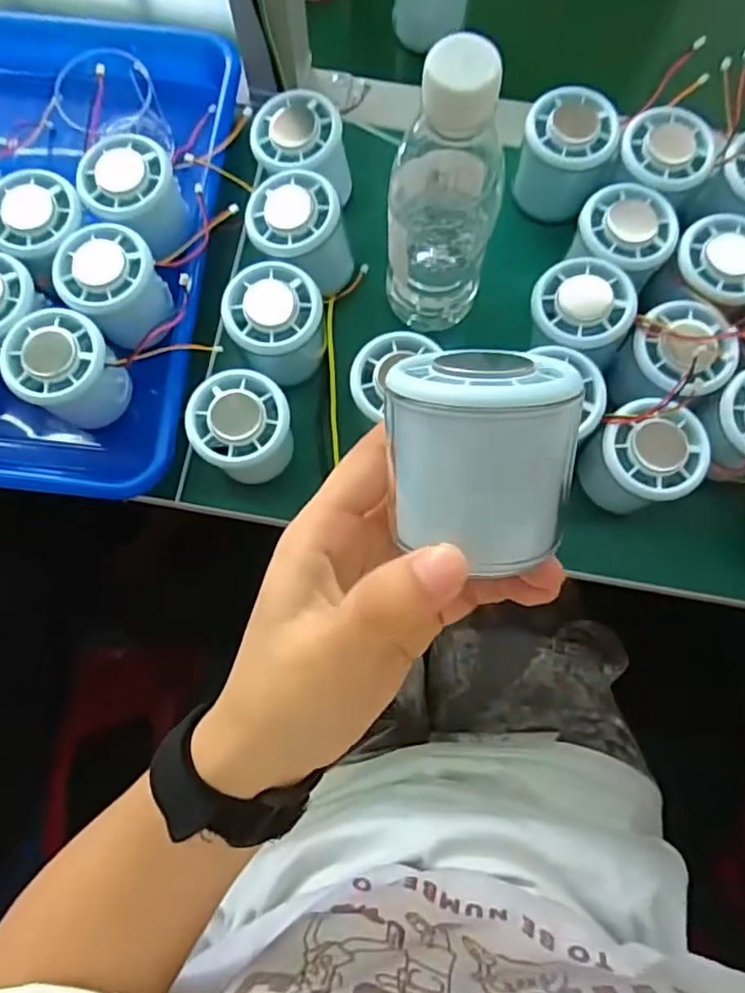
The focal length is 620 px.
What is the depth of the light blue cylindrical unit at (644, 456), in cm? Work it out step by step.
Edge pixels: (578, 457), (711, 457)
True size ≈ 7.7 cm
Size in the image = 711 - 578 = 133 px
Distance = focal length · true size / size in the image = 620 · 7.7 / 133 = 35.9 cm
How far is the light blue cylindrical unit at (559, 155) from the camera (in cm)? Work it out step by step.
Edge pixels: (564, 86), (564, 221)
True size ≈ 8.9 cm
Size in the image = 221 - 86 = 135 px
Distance = focal length · true size / size in the image = 620 · 8.9 / 135 = 40.9 cm
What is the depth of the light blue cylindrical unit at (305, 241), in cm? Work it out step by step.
Edge pixels: (321, 175), (321, 294)
True size ≈ 7.5 cm
Size in the image = 294 - 175 = 119 px
Distance = focal length · true size / size in the image = 620 · 7.5 / 119 = 39.1 cm
